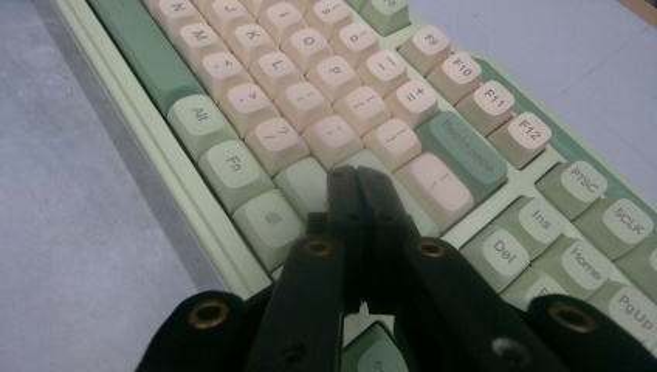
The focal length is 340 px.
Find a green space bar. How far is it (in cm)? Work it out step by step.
Position in the image: (168, 79)
Edges: (127, 60), (163, 35)
Size in the image = √((163 − 127)² + (60 − 35)²) = 44 px
Physical size ≈ 1.7 cm
Depth = focal length × physical size ÷ size in the image = 340 × 1.7 ÷ 44 = 13.1 cm
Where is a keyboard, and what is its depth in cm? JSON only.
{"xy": [270, 90], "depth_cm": 13.2}
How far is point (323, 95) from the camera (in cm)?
13.6
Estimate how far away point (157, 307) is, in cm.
11.3
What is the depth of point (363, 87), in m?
0.136
